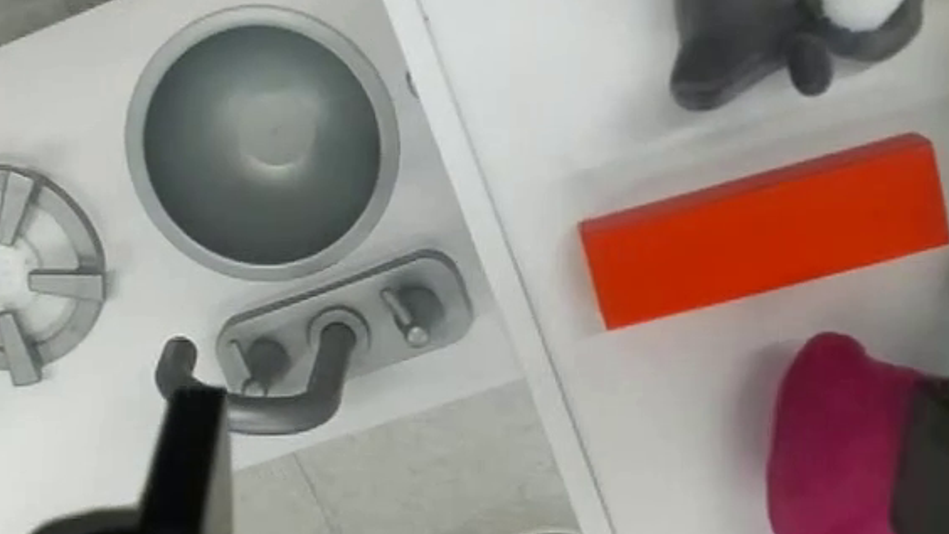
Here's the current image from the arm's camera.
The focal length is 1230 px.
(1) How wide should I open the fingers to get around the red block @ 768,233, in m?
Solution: 0.031 m
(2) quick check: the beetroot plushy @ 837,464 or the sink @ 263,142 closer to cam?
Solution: The beetroot plushy
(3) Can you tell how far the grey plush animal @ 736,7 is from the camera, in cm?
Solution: 29.5 cm
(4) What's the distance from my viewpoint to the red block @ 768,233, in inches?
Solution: 12.8 in
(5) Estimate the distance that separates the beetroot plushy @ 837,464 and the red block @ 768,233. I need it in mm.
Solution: 62 mm
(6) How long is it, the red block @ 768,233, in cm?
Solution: 9.1 cm
